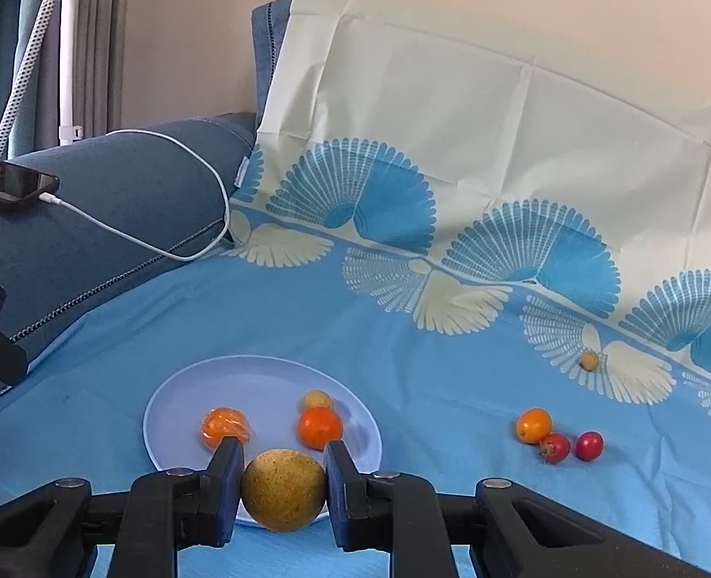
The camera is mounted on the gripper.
Query: Depth of the spot at [578, 499] from the viewer? Give it in centimetres.
Result: 41.3 cm
Query: Give the 3D distance separating the spot at [21, 338] and the spot at [578, 499]. Give it in centimetres.
Result: 54.7 cm
Query: From the camera's point of view, is the spot at [95, 27] or the spot at [16, 516] farther away?
Result: the spot at [95, 27]
Query: What's the distance from my viewpoint to the spot at [156, 555]? Give it in centimetres.
Result: 6.1 cm
Query: Let me know the depth of the spot at [130, 525]. Give it in centimetres.
Result: 6.9 cm
Query: please estimate depth for the spot at [406, 54]
Give it in centimetres.
Result: 70.4 cm
